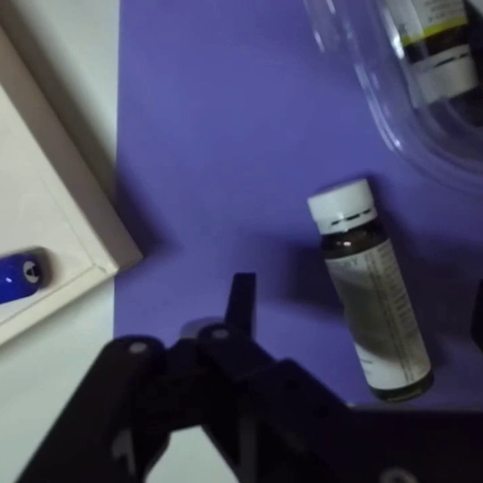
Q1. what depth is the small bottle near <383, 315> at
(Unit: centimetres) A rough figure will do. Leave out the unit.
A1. 17

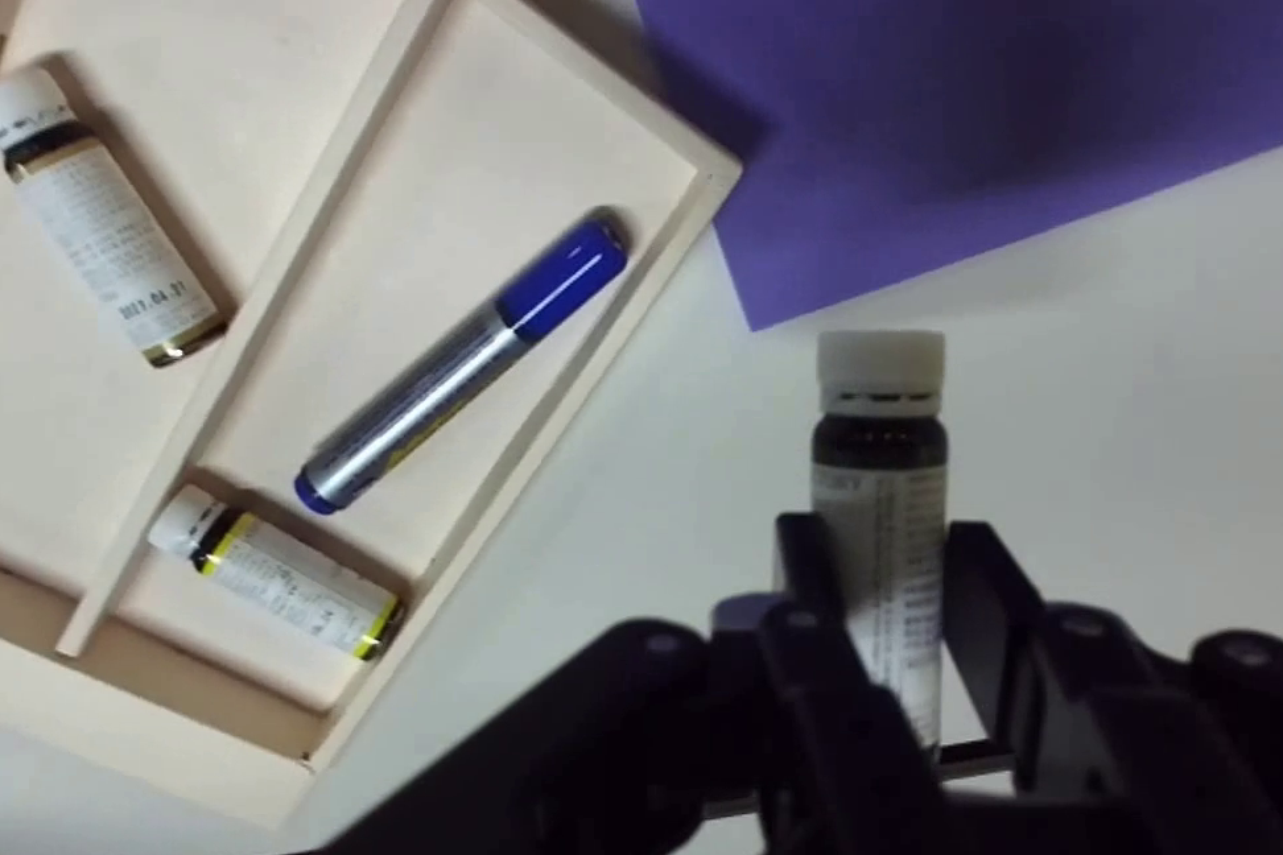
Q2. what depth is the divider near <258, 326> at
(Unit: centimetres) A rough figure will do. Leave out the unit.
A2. 28

